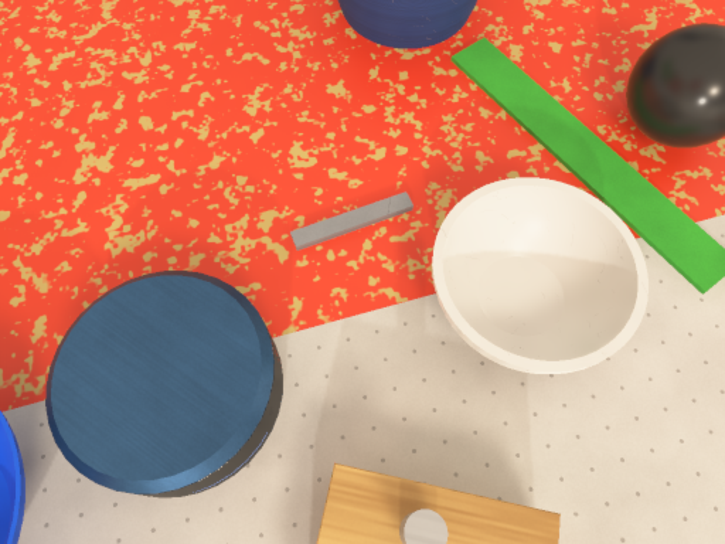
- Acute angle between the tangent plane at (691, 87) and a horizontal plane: 50°
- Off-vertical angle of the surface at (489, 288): 90°
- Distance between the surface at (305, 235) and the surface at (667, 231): 7 inches
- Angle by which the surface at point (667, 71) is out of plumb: 38°
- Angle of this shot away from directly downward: 24°
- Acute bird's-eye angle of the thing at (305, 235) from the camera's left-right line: 22°
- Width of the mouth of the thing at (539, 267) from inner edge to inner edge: 3 inches
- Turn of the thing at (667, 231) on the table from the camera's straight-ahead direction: 36°
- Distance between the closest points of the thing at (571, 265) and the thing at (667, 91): 2 inches
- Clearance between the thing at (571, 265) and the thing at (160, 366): 3 inches
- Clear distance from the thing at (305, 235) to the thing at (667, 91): 5 inches
